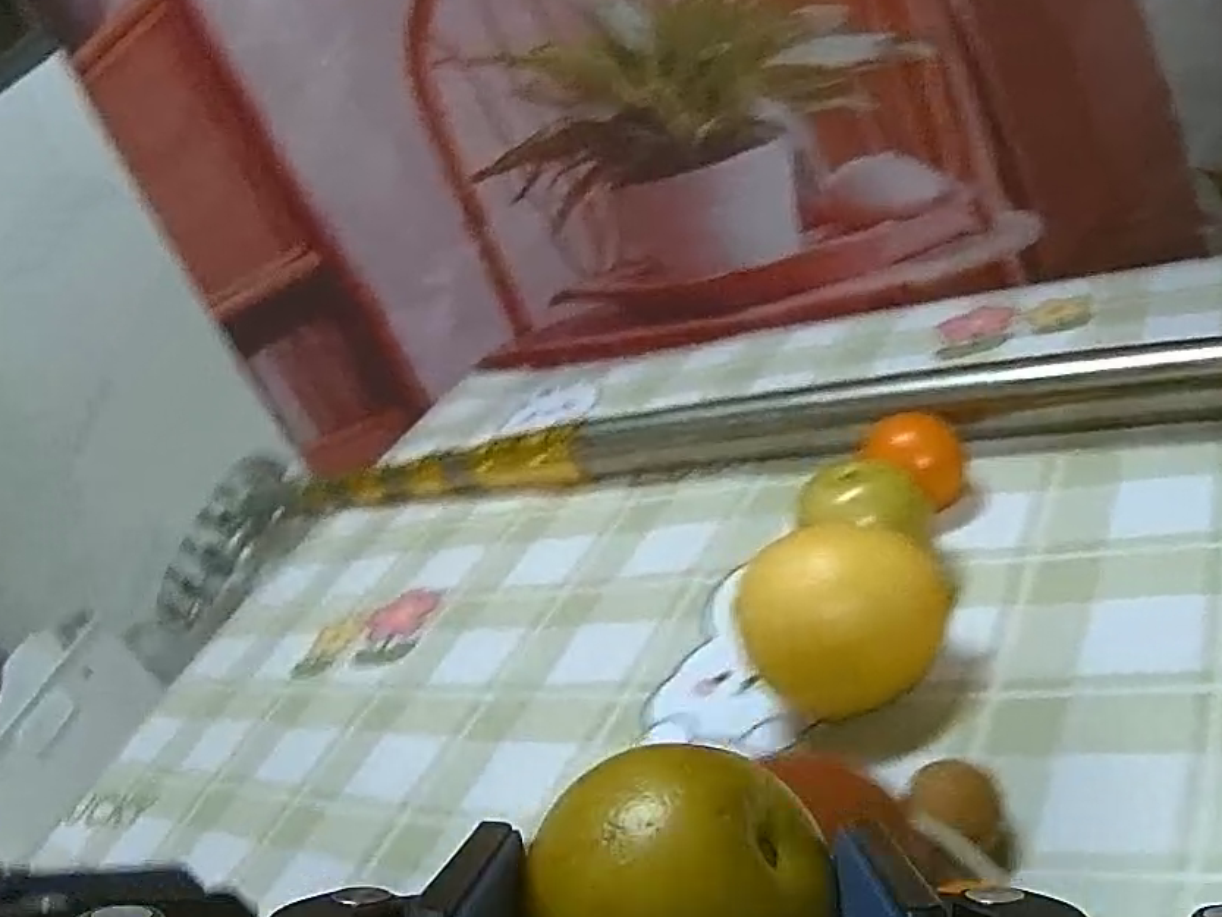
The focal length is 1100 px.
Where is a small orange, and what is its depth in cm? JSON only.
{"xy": [913, 442], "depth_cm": 38.4}
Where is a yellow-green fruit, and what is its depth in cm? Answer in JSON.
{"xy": [855, 487], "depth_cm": 35.1}
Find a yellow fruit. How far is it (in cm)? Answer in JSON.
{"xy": [675, 872], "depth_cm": 12.5}
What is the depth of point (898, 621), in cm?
30.1
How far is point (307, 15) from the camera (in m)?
0.748
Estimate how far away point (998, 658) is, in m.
0.321
